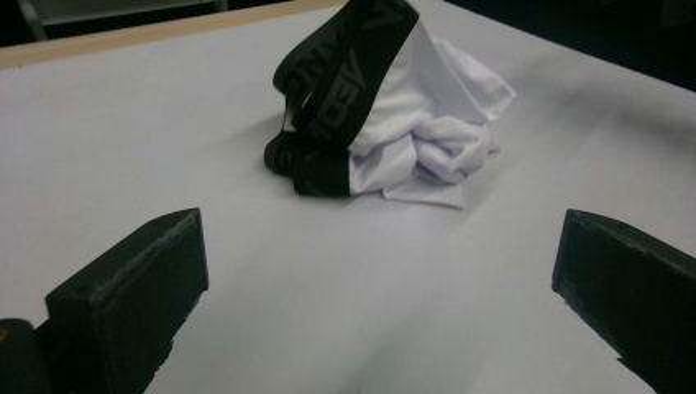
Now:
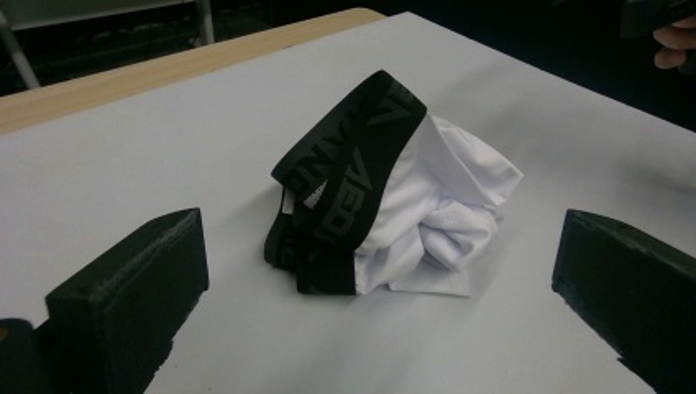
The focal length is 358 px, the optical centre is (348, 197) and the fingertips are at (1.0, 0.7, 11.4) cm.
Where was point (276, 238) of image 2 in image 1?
[276, 145]
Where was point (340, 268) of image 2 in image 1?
[334, 168]
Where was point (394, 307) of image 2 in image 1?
[388, 213]
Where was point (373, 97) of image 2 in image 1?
[368, 2]
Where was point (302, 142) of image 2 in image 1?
[302, 45]
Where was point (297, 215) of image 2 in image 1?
[296, 121]
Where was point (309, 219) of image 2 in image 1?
[305, 110]
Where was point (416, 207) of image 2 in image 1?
[409, 114]
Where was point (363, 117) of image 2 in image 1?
[359, 21]
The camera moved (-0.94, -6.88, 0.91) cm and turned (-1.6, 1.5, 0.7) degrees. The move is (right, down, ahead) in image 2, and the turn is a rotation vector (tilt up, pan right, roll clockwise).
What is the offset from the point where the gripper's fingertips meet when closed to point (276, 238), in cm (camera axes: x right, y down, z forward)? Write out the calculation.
In image 1: (276, 145)
Lens distortion: small
Corrected for the turn = (276, 145) rotated by (1.6, -1.5, -0.7) degrees = (265, 135)
Parallax in y = 135 − 238 = -103 px
Pixels from centre = 135 − 197 = -62 px
Depth = (focal length × move down − pixels from centre × move ahead) / parallax = (358 × (-6.88) − (-62) × 0.91) / (-103) = (-2463.04 − (-56.42)) / (-103) = -2406.62 / (-103) = 23.4 cm
Right of the camera = (x − centre x) × depth / focal length = (276 − 348) × 23.4 / 358 = -4.7 cm
Down from the camera = (y − centre y) × depth / focal length = (238 − 197) × 23.4 / 358 = 2.7 cm
From the fingertips = (right, down, depth) − fingertips = (-4.7, 2.7, 23.4) − (1.0, 0.7, 11.4) = (-5.7, 2.0, 12.0) cm
Is that point where the fingertips would close? no
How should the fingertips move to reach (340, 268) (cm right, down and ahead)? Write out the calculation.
In image 1: (334, 168)
Lens distortion: small
Corrected for the turn = (334, 168) rotated by (1.6, -1.5, -0.7) degrees = (324, 158)
Parallax in y = 158 − 268 = -110 px
Pixels from centre = 158 − 197 = -39 px
Depth = (focal length × move down − pixels from centre × move ahead) / parallax = (358 × (-6.88) − (-39) × 0.91) / (-110) = (-2463.04 − (-35.49)) / (-110) = -2427.55 / (-110) = 22.1 cm
Right of the camera = (x − centre x) × depth / focal length = (340 − 348) × 22.1 / 358 = -0.5 cm
Down from the camera = (y − centre y) × depth / focal length = (268 − 197) × 22.1 / 358 = 4.4 cm
From the fingertips = (right, down, depth) − fingertips = (-0.5, 4.4, 22.1) − (1.0, 0.7, 11.4) = (-1.5, 3.7, 10.7) cm
Is that point where the fingertips would close? no
